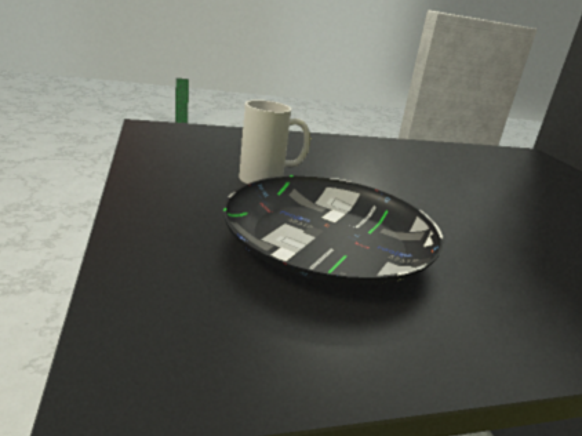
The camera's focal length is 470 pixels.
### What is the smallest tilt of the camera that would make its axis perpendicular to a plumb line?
Around 26°

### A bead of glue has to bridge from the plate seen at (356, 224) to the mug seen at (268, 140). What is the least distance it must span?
Around 1.5 inches

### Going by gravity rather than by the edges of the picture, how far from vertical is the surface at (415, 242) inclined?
Around 63°

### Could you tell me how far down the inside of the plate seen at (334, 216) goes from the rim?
Around 1.1 inches

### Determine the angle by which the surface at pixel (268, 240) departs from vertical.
Around 89°

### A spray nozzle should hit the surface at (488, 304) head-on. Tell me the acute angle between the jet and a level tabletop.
Around 90°

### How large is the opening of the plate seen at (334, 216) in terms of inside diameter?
Around 10.2 inches

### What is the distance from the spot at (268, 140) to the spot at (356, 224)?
Around 7.0 inches

